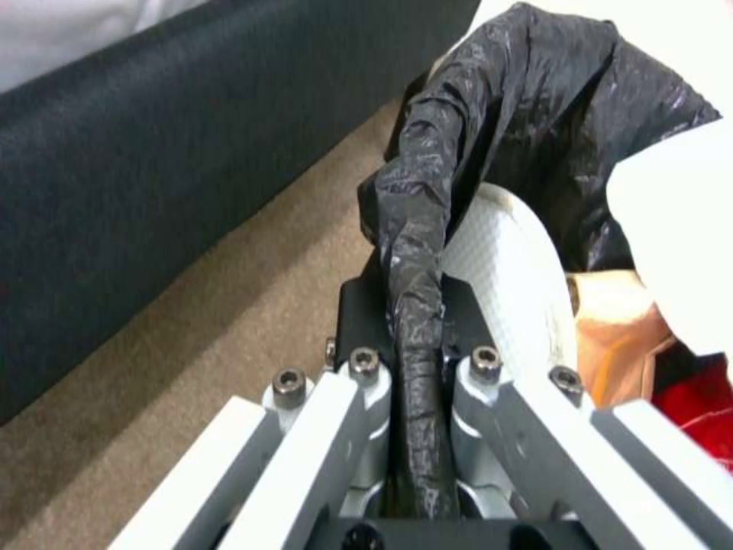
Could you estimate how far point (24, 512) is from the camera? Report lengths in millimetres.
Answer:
That's 410 millimeters.
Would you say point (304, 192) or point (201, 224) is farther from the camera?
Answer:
I think point (304, 192).
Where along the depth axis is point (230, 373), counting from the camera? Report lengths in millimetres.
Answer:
That's 502 millimeters.
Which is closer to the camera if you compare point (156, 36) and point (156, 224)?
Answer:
Point (156, 36) is closest.
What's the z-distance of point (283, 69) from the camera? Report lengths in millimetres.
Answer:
Its depth is about 240 millimeters.
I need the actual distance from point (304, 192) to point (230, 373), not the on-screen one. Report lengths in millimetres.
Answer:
I'd say 219 millimeters.
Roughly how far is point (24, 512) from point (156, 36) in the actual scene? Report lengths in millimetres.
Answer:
It comes to 460 millimeters.
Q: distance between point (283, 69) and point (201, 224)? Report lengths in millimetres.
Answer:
Straight line: 102 millimeters.
